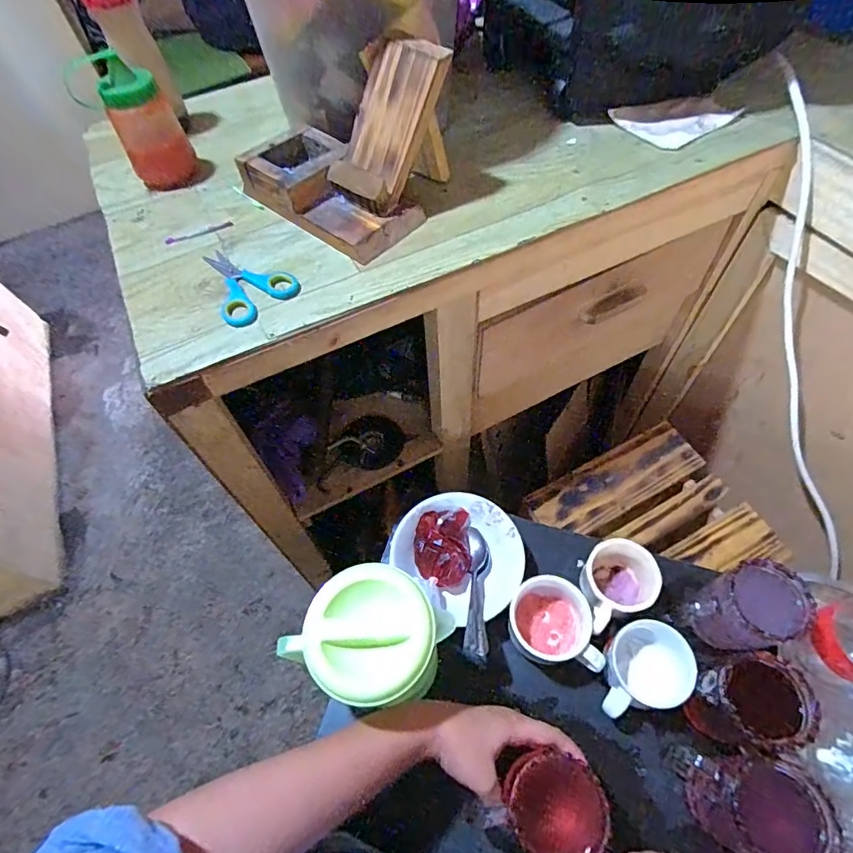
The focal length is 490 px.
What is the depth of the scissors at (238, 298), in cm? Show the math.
Edge pixels: (203, 258), (300, 292)
Real size across the view ~ 10.3 cm
Size in pixels = sqrt((300 - 203)**2 + (292 - 258)**2) = 103 px
Distance from the camera = focal length * real size / size in pixels = 490 * 10.3 / 103 = 49.0 cm
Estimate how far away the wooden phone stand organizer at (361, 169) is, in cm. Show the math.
Edge pixels: (257, 202), (452, 53)
Real size across the view ~ 25.9 cm
Size in pixels = sqrt((452 - 257)**2 + (202 - 53)**2) = 245 px
Distance from the camera = focal length * real size / size in pixels = 490 * 25.9 / 245 = 51.8 cm
